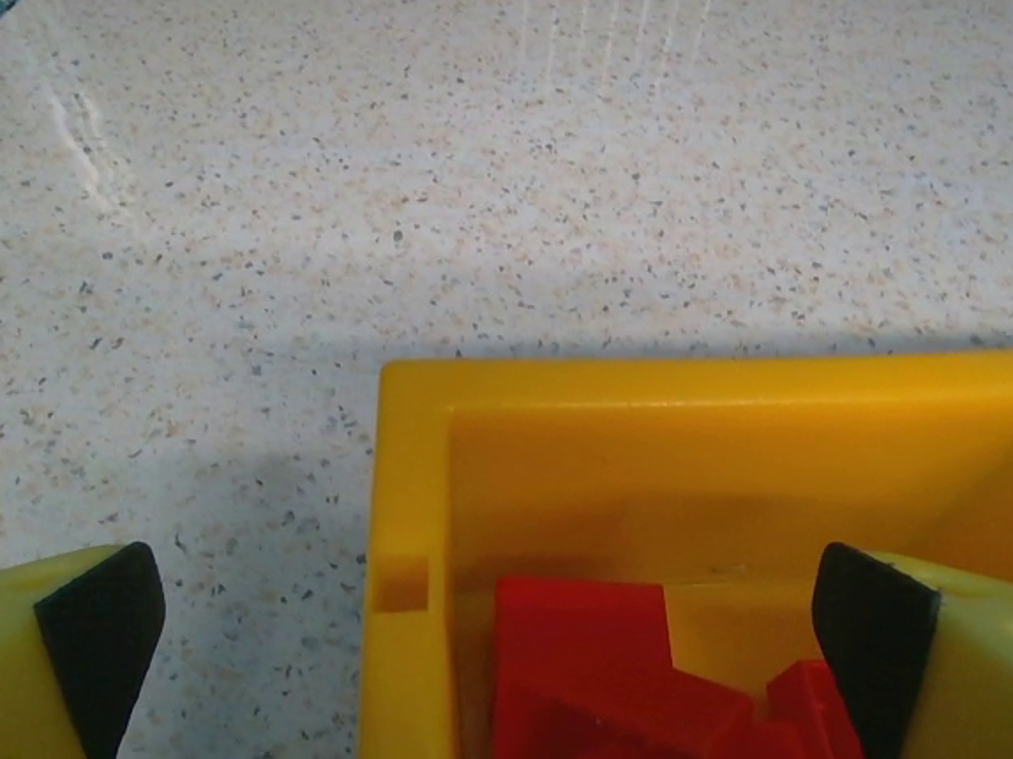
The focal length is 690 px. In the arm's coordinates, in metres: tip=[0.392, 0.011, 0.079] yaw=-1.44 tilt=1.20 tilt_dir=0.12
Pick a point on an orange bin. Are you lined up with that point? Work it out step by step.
Orange bin: at (699, 477)
Where the gripper would land if lowered straight down: (477, 711)
Gap right in the image ~ 0.042 m
Gap up in the image ~ 0.032 m
Image right, in the arm's axes = (cos(yaw), sin(yaw)) = (cos(-1.44), sin(-1.44)) = (0.130, -0.991)
Image up, in the arm's axes = (-sin(yaw), cos(yaw)) = (0.991, 0.130)
Move = gap right * image right + gap up * image up = 0.042 * (0.130, -0.991) + 0.032 * (0.991, 0.130) = (0.037, -0.037) m
Goal = tip + move = (0.392, 0.011) + (0.037, -0.037) = (0.429, -0.026) m
Distance to move = sqrt(0.037**2 + (-0.037)**2) = 0.052 m
Lined up (within 0.02 m)? 0.052 >= 0.02, so no
